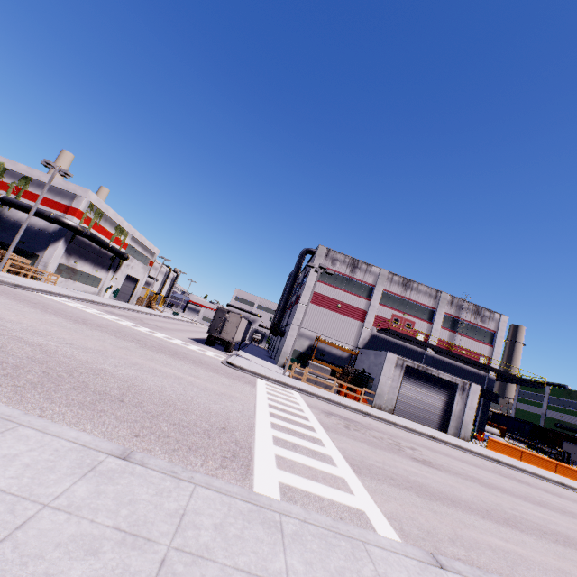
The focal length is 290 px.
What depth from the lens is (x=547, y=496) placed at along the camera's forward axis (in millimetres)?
14805

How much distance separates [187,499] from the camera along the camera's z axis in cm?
378

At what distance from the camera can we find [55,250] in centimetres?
3045

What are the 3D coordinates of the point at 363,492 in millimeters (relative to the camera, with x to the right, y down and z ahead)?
(1773, 4808, 6793)

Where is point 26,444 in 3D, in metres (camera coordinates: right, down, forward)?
(-3.36, 2.01, 3.70)

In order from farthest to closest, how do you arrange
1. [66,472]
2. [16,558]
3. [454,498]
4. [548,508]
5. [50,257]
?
[50,257] → [548,508] → [454,498] → [66,472] → [16,558]

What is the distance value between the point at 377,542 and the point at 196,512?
280 centimetres

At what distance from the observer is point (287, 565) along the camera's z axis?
327cm

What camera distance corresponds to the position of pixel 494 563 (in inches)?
223

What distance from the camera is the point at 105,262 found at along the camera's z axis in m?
39.6

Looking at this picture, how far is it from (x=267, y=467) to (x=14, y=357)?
6.84 metres

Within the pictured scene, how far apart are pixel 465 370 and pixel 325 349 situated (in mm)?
17060

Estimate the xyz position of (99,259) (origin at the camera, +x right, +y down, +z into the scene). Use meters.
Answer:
(-25.00, -3.88, 38.19)

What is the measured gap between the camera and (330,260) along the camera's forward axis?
34.7 m

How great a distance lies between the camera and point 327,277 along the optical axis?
3441cm

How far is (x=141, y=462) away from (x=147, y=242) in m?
50.4

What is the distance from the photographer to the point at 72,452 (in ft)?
12.8

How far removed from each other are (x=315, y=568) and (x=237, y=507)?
4.04 feet

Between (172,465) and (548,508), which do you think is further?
(548,508)

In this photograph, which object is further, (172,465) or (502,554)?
(502,554)

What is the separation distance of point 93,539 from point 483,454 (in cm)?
2517

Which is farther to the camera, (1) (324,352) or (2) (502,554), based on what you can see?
(1) (324,352)

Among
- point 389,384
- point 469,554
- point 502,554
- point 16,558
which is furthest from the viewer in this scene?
point 389,384
